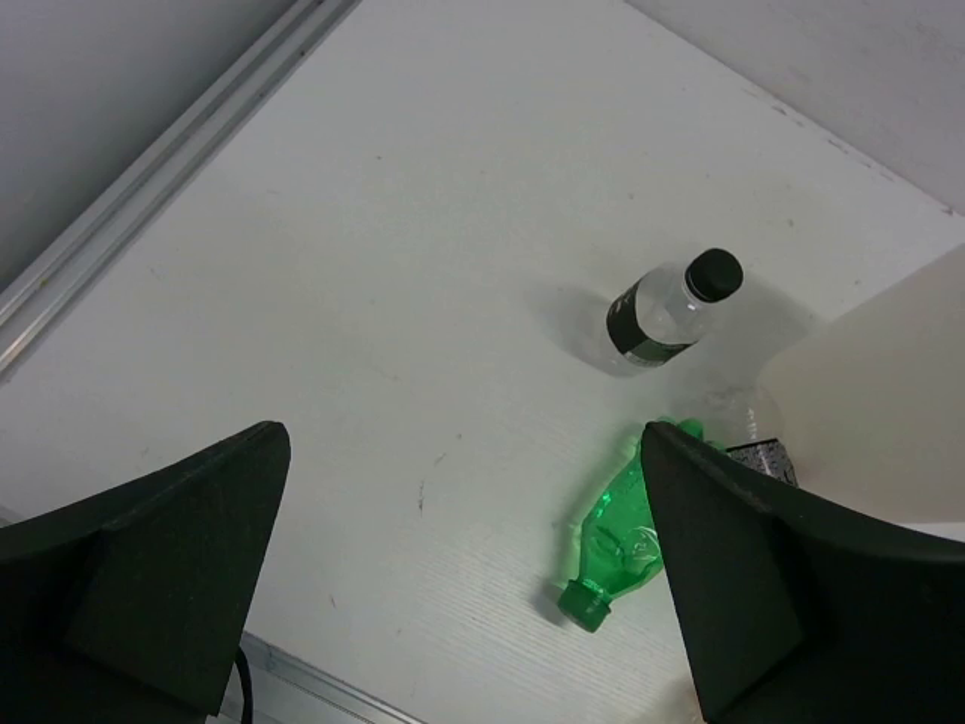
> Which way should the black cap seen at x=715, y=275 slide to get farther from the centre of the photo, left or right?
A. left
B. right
B.
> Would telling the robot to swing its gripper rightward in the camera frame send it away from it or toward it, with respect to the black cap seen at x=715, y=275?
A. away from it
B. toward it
B.
